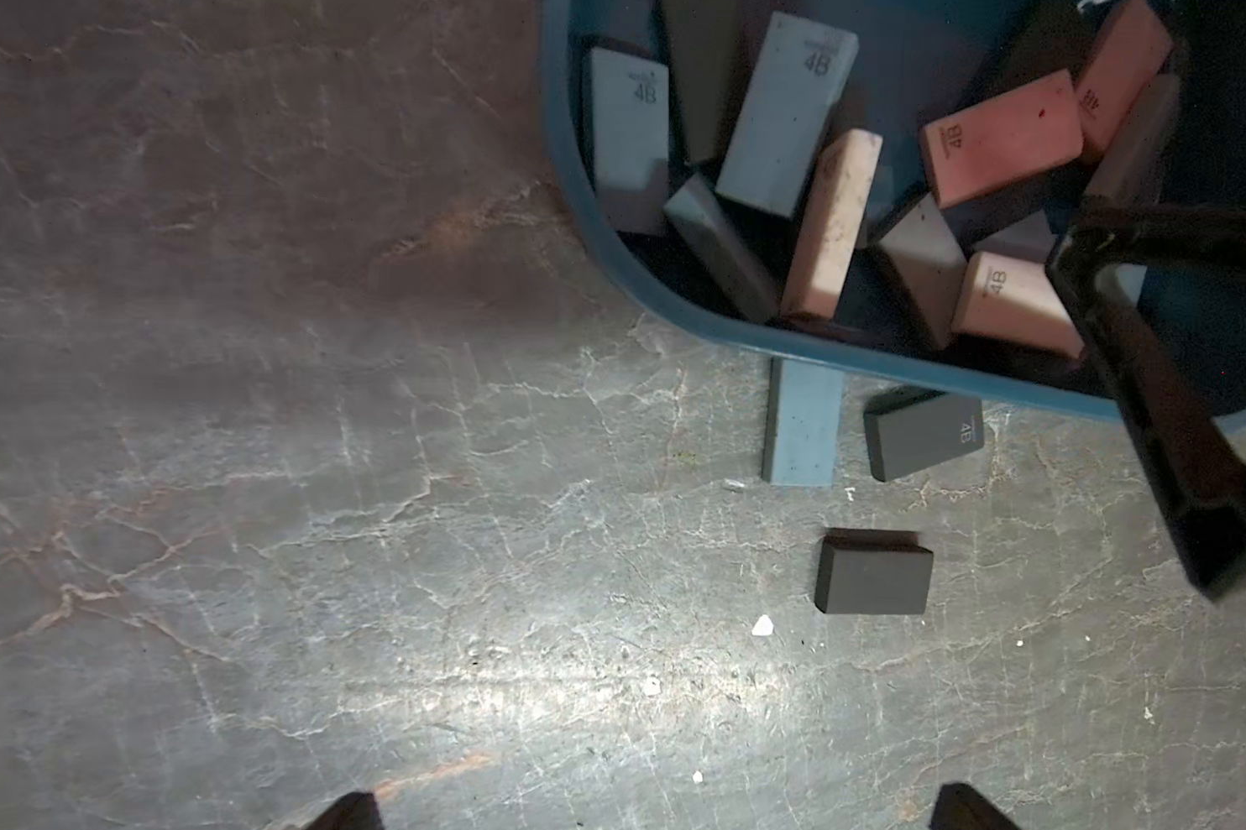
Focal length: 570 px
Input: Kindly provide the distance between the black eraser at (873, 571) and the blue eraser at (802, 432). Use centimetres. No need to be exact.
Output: 6 centimeters
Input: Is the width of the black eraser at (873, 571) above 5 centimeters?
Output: No
